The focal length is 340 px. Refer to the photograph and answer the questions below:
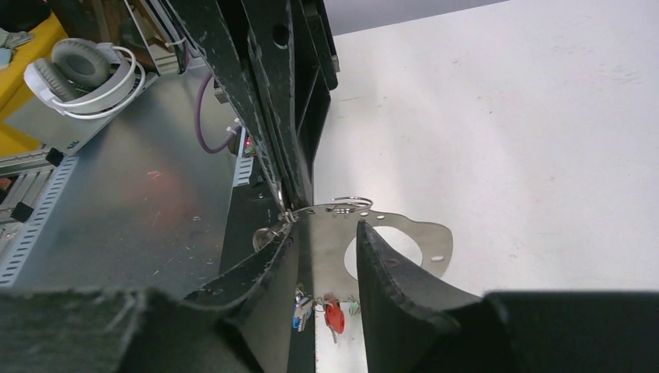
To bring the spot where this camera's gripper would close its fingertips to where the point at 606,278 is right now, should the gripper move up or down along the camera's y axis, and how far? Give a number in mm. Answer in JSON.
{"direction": "down", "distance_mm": 73}

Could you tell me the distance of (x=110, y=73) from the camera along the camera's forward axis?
0.724m

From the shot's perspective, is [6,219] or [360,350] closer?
[360,350]

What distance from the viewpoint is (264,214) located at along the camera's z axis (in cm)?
46.9

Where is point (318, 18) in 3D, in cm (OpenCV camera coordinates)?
(-0.6, -8.6, 16.8)

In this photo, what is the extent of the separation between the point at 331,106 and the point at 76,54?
1.826 ft

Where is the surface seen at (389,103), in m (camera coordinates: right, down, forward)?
(0.098, -0.140, 0.549)

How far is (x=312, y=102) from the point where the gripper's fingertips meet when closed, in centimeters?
6.8

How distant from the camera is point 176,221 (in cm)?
49.6

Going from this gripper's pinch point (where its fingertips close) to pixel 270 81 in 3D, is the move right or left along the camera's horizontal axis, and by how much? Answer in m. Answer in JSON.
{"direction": "left", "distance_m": 0.023}

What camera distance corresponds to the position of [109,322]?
31 millimetres

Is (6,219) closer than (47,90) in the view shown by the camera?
Yes

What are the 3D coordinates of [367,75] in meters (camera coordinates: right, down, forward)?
(0.068, -0.204, 0.601)

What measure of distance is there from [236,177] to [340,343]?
292 millimetres

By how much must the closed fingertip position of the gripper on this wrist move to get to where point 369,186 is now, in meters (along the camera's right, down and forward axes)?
(0.055, -0.022, 0.312)

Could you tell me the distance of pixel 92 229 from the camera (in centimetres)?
52.0

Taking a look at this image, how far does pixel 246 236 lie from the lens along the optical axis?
0.454 metres

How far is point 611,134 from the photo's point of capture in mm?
436

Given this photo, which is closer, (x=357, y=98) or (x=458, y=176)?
(x=458, y=176)

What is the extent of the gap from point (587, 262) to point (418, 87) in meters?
0.347

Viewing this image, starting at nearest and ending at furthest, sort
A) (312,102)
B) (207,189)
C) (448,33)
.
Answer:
(312,102)
(207,189)
(448,33)

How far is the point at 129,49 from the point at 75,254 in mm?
459

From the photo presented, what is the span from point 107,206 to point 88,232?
4.9 cm

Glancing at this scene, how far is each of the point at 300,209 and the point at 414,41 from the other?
23.09 inches

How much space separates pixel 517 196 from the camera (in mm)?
411

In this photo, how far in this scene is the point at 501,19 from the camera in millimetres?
621

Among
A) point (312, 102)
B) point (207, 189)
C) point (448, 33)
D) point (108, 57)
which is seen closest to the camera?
point (312, 102)
